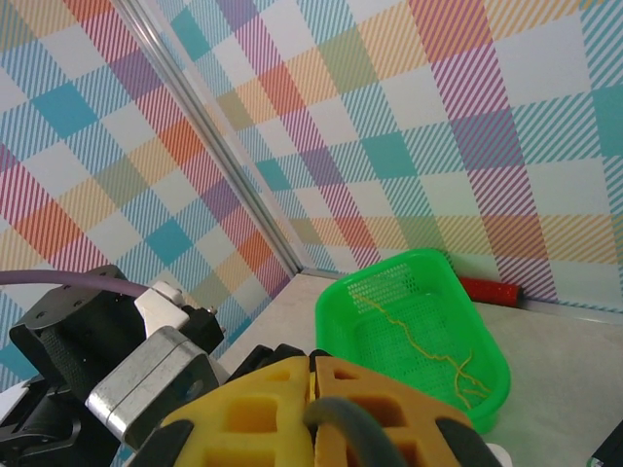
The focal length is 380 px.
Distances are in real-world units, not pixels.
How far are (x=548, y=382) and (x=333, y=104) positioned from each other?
551mm

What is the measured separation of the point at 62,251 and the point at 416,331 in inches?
28.58

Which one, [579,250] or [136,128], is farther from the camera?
[136,128]

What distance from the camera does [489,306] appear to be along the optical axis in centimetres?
68.9

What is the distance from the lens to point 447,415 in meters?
0.064

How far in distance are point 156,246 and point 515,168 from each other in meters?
0.759

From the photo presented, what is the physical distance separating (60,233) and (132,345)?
68.3 centimetres

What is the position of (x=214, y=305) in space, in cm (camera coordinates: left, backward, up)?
(24.3, -100.7, -18.7)

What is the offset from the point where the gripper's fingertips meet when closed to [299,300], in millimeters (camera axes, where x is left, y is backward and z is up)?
(21, -902, -135)

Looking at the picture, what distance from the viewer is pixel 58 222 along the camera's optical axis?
776 millimetres

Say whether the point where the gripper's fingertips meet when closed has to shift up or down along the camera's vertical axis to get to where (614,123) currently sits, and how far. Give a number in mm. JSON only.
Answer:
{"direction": "up", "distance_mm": 164}

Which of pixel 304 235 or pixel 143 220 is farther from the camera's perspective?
pixel 304 235

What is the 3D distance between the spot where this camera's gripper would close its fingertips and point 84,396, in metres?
0.189

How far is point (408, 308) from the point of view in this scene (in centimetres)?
77.2

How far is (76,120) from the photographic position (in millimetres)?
792

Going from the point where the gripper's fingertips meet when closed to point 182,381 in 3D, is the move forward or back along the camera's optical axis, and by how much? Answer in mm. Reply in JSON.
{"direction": "forward", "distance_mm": 65}

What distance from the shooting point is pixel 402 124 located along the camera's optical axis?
619 mm

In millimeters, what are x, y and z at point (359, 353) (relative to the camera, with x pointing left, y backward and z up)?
(-102, -738, -230)

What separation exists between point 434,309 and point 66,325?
656 millimetres

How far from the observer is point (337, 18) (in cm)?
57.1

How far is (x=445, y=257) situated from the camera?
755mm

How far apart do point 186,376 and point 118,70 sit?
2.894 ft

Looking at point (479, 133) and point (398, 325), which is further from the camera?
point (398, 325)

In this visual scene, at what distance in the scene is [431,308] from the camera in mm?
743

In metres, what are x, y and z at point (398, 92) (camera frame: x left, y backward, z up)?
(-0.141, -0.587, 0.219)

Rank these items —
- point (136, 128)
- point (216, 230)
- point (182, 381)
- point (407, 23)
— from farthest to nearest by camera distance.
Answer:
1. point (216, 230)
2. point (136, 128)
3. point (407, 23)
4. point (182, 381)

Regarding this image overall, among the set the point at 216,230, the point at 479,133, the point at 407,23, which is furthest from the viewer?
the point at 216,230
